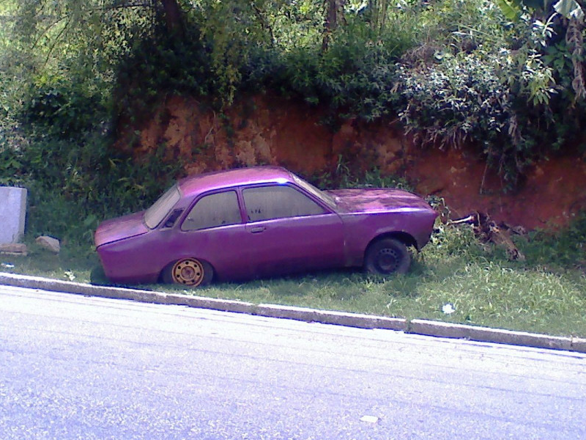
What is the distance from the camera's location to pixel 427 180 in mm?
13195

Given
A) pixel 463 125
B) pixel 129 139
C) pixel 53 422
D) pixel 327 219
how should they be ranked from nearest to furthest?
pixel 53 422, pixel 327 219, pixel 463 125, pixel 129 139

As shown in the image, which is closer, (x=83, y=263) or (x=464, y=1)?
(x=83, y=263)

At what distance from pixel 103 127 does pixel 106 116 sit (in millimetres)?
235

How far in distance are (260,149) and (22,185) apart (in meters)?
4.46

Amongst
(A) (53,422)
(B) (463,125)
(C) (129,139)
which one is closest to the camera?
(A) (53,422)

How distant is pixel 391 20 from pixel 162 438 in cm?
1160

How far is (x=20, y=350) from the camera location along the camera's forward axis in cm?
727

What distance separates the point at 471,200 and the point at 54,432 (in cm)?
895

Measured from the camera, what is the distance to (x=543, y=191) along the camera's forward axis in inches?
495

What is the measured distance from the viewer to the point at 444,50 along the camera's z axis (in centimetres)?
1341

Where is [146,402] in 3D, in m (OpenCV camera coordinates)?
(-1.11, 1.39, 5.94)

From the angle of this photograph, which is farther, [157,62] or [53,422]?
[157,62]

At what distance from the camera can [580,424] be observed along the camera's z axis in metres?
5.79

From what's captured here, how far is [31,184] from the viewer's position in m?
14.4

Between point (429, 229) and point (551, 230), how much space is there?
278 cm

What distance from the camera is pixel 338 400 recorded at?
611 cm

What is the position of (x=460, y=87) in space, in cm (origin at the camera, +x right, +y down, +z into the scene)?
(267, -211, 1248)

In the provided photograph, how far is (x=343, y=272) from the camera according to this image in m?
10.6

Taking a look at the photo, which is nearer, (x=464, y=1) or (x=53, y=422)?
(x=53, y=422)

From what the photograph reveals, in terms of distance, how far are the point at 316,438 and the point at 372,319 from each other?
12.2ft

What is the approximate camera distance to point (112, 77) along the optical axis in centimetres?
1467

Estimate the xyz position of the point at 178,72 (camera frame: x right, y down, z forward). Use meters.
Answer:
(-2.06, -2.64, 14.02)
